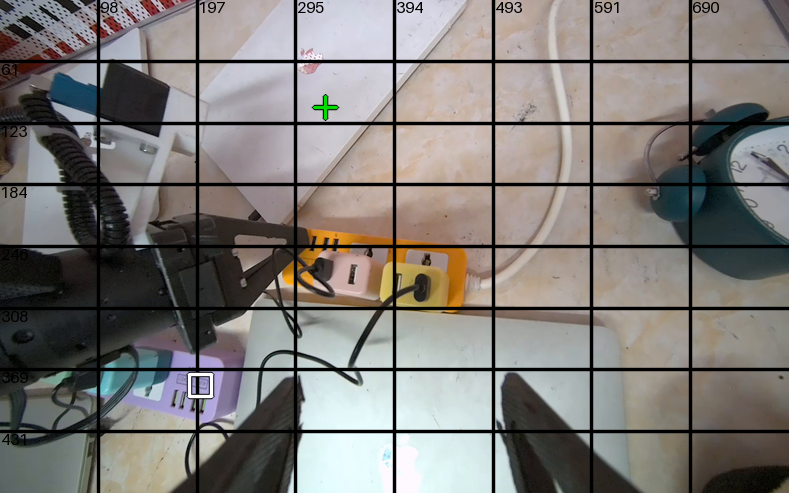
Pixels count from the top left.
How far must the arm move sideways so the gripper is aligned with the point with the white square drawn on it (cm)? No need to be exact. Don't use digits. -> seventeen centimetres left
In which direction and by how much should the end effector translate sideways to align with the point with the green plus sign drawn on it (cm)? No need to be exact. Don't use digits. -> eight centimetres left
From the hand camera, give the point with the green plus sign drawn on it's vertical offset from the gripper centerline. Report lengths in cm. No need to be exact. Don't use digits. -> eight centimetres up
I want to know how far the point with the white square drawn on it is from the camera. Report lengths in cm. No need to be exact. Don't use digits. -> twenty-four centimetres
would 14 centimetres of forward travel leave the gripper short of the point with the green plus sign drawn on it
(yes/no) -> yes
